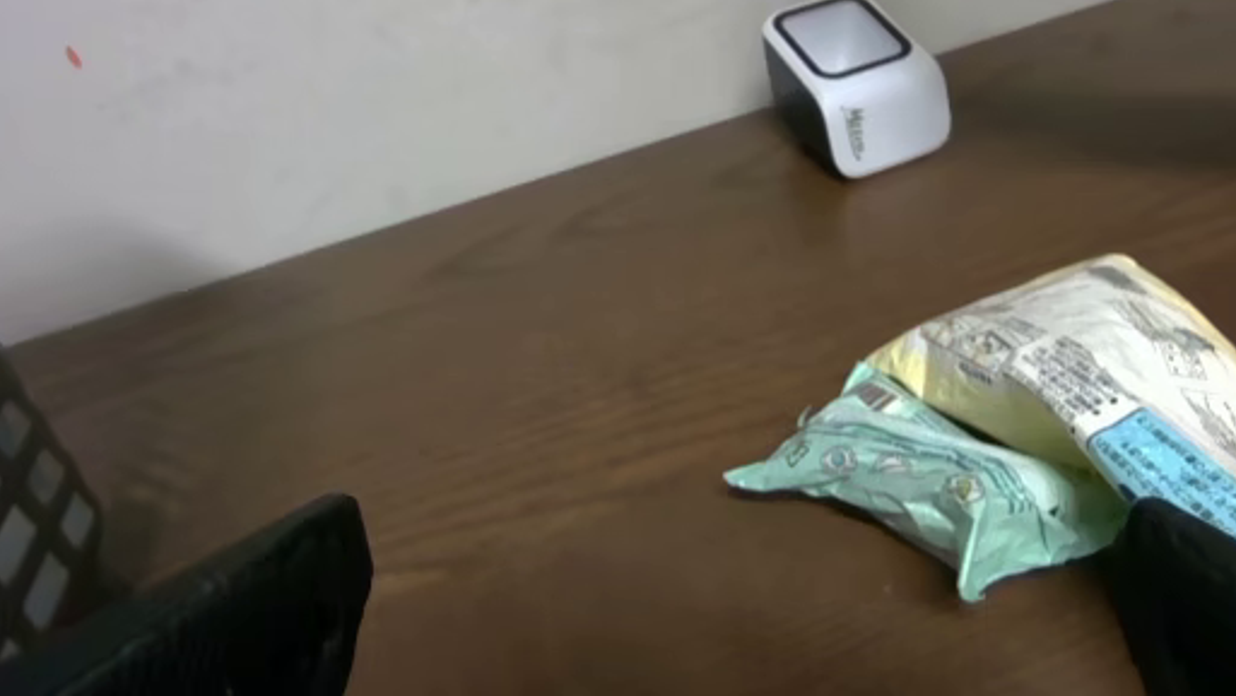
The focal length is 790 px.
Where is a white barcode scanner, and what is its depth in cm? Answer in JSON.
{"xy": [858, 85], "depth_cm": 47.8}
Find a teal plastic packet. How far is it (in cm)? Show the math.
Position in the image: (1008, 514)
Endpoints: (802, 428), (1076, 558)
Apparent size = sqrt((1076 - 802)**2 + (558 - 428)**2) = 303 px
Physical size ~ 10.1 cm
Distance from the camera = focal length * physical size / apparent size = 790 * 10.1 / 303 = 26.3 cm
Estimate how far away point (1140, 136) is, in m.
0.489
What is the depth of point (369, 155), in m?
0.542
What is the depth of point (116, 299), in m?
0.527
